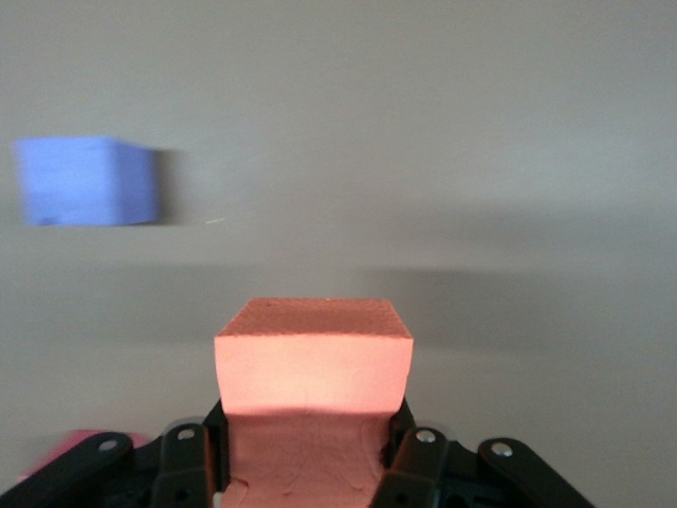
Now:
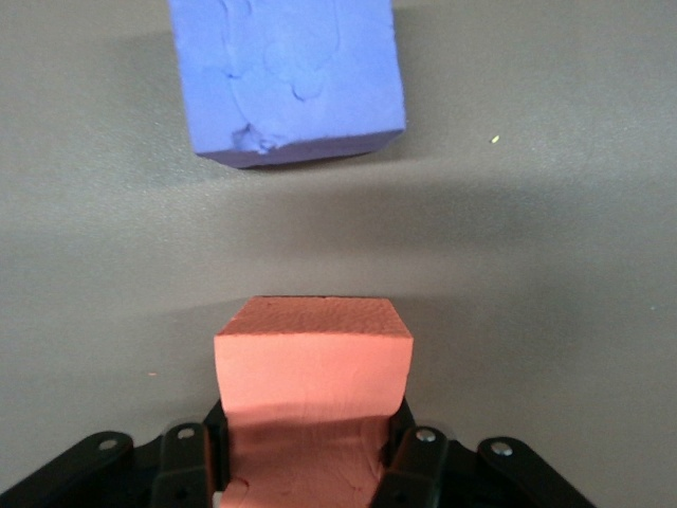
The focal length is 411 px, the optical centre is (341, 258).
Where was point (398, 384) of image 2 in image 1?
moved
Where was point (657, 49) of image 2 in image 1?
[294, 184]
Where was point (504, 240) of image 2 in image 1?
[209, 273]
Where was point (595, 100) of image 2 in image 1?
[260, 206]
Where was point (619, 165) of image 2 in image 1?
[274, 242]
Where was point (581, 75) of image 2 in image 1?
[253, 193]
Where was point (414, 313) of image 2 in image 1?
[159, 305]
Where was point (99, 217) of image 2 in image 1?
[0, 235]
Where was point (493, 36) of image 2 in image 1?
[206, 168]
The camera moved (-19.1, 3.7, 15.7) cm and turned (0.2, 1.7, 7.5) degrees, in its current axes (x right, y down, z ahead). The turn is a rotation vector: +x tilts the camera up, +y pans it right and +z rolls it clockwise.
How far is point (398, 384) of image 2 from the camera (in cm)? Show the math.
Match in image 1: it moved, so can't triangulate
Depth ~ 12.7 cm
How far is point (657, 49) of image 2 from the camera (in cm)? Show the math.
Match in image 1: (294, 184)
Lens distortion: small
With the camera's turn undone = (294, 184) rotated by (-0.2, -1.7, -7.5) degrees = (272, 193)
Shift in x = 272 - 657 = -385 px
Pixels from centre = 272 - 341 = -69 px
Depth = (focal length * move right - pixels from centre * move ahead) / shift = (411 * (-19.1) - (-69) * 15.7) / (-385) = (-7850.1 - (-1083.3)) / (-385) = -6766.8 / (-385) = 17.6 cm
